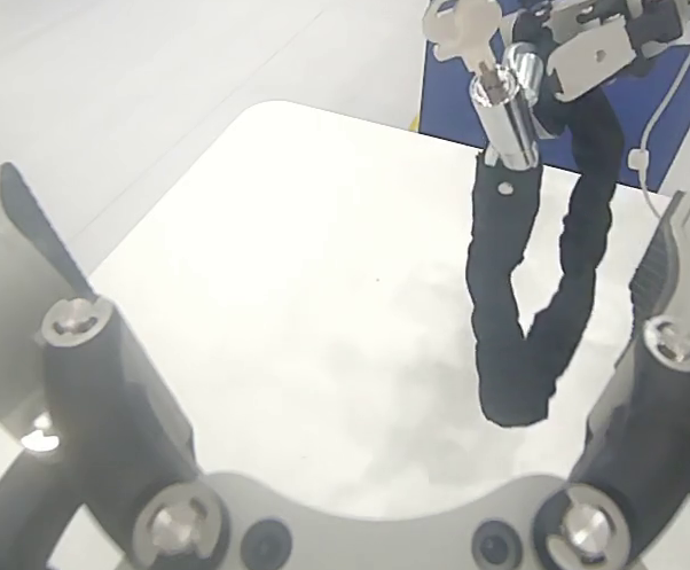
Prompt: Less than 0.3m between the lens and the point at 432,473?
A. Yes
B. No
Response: B. No

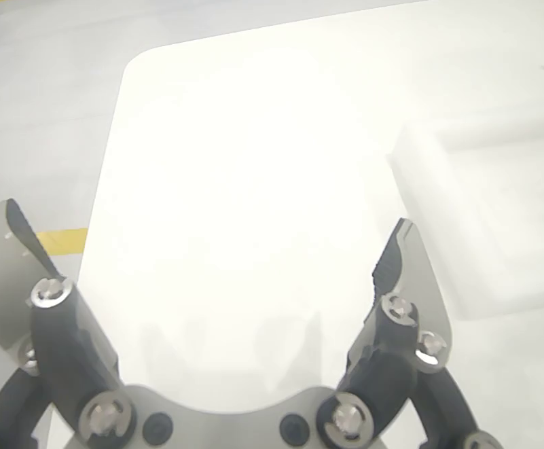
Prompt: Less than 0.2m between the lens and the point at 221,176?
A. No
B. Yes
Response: A. No

